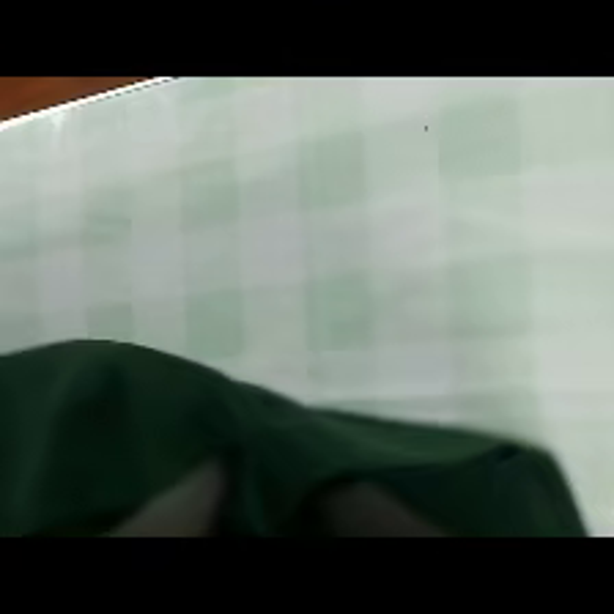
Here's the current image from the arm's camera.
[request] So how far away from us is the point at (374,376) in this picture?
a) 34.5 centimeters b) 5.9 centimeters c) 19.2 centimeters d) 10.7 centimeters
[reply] a)
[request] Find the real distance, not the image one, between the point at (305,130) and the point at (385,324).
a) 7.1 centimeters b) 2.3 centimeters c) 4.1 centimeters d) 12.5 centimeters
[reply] d)
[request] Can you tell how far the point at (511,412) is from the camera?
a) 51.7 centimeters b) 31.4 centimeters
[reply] b)
